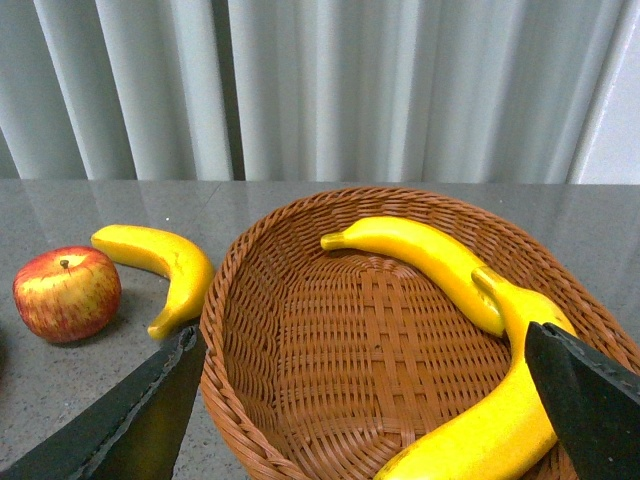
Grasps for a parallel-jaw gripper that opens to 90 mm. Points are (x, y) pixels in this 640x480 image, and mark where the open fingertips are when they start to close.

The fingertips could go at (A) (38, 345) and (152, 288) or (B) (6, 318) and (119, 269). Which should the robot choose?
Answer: B

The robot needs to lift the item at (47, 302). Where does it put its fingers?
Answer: [[8, 319], [125, 274]]

